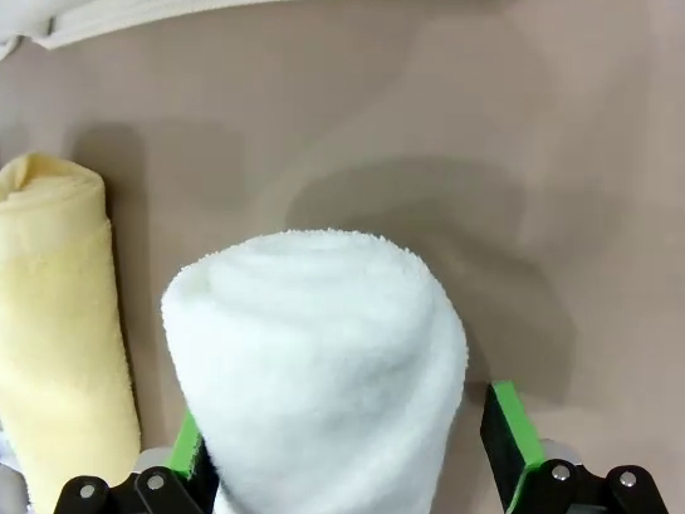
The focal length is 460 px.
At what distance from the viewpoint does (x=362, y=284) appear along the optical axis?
103mm

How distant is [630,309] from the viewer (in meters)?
0.124

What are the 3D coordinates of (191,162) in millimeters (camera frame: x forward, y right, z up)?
(187, -65, 41)

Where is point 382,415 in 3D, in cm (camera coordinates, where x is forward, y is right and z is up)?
(10.0, 0.9, -3.6)

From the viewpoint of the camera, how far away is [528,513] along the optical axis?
7.7 cm

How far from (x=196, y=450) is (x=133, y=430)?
164mm

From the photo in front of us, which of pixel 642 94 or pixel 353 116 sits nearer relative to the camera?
pixel 642 94

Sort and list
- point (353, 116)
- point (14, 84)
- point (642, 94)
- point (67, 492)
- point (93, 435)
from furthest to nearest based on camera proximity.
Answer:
point (14, 84) → point (93, 435) → point (353, 116) → point (642, 94) → point (67, 492)

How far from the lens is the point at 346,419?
9.6cm

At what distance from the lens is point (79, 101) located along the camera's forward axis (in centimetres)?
21.4

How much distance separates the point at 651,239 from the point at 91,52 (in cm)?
26.8

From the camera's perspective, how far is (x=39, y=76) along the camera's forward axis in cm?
23.0

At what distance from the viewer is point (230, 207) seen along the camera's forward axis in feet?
0.596

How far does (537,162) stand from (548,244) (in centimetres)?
2.6

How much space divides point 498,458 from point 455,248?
0.222 ft

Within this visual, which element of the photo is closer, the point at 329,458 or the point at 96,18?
the point at 329,458

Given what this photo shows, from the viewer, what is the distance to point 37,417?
18.8cm

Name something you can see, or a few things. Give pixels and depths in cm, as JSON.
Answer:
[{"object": "yellow towel", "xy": [49, 313], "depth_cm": 17.8}, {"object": "white towel", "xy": [319, 375], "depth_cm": 9.2}]
